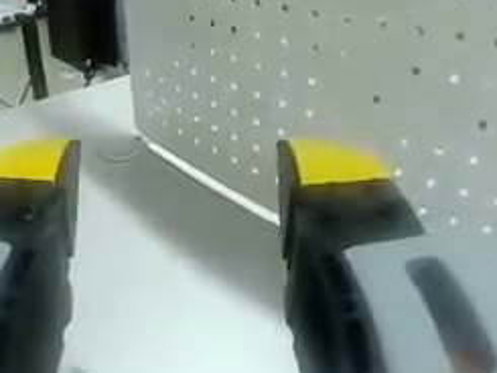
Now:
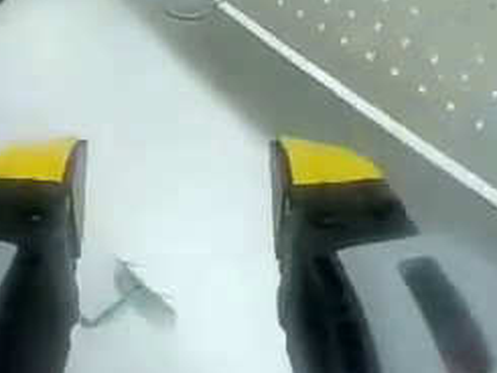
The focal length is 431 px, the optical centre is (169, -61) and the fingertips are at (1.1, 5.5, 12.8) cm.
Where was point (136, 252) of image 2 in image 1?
[89, 361]
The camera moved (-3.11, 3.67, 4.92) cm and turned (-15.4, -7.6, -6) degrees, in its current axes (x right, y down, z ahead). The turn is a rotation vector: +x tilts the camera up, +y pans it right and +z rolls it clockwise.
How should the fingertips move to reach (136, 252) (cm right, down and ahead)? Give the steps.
Match in image 1: (89, 361)
Lens distortion: too large to triangulate
Depth by eye ≈ 19.2 cm
Right of the camera ≈ -1.8 cm
Down from the camera ≈ 17.4 cm
From the fingertips = (right, down, depth) - fingertips = (-1.8, 17.4, 19.2) - (1.1, 5.5, 12.8) = (-2.9, 11.9, 6.4) cm
If I closed now, would that point be between the fingertips? no
